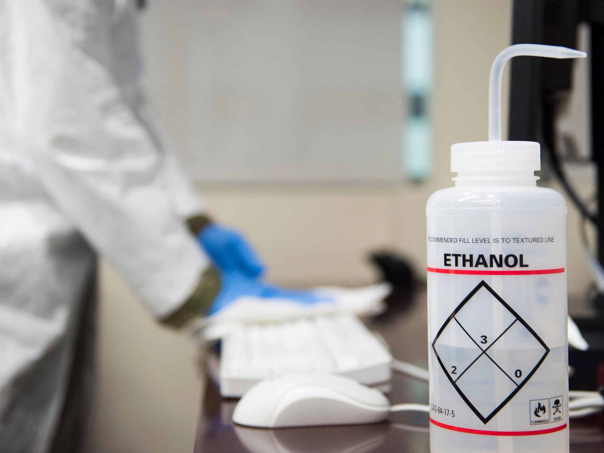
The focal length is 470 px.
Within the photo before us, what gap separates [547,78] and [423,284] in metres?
0.85

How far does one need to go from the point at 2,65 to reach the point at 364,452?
24.1 inches

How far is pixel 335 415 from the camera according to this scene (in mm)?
336

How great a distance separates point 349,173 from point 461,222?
1504mm

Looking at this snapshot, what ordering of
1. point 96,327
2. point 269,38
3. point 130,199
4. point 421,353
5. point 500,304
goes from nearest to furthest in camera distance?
point 500,304 < point 421,353 < point 130,199 < point 96,327 < point 269,38

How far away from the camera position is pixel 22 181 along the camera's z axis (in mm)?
598

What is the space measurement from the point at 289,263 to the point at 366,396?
1388 millimetres

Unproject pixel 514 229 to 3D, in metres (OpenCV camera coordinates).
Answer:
(0.11, 0.00, 0.25)

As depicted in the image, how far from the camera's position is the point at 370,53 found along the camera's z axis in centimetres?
173

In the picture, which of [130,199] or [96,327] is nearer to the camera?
[130,199]

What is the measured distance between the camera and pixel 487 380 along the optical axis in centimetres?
26

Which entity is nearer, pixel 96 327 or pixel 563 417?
pixel 563 417

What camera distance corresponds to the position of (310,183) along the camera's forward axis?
174 centimetres

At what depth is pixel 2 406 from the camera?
511 mm

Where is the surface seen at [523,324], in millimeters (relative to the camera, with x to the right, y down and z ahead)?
(118, 52, 256)

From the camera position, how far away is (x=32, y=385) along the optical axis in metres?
0.57

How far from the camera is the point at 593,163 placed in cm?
58

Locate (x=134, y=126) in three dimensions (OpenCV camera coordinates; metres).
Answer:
(-0.24, -0.14, 0.67)

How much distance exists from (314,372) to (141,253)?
32cm

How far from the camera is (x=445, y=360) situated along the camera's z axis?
27 centimetres

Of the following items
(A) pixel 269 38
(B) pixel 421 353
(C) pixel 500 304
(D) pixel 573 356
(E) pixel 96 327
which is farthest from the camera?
(A) pixel 269 38

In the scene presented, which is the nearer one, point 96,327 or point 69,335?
point 69,335

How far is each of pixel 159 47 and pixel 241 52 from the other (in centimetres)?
29
